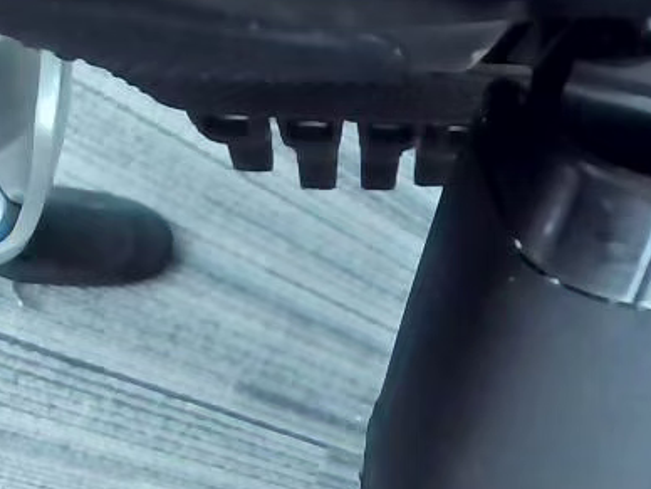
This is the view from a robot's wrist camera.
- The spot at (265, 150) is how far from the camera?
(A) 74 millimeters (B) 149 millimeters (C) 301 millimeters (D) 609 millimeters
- (B)
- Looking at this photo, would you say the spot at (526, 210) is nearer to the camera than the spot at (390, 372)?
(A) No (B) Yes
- (B)
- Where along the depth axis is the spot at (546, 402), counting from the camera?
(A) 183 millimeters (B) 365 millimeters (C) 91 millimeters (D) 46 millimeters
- (D)
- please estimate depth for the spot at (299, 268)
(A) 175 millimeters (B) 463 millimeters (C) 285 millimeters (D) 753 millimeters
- (B)
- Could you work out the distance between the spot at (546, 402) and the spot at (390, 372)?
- 22 millimeters
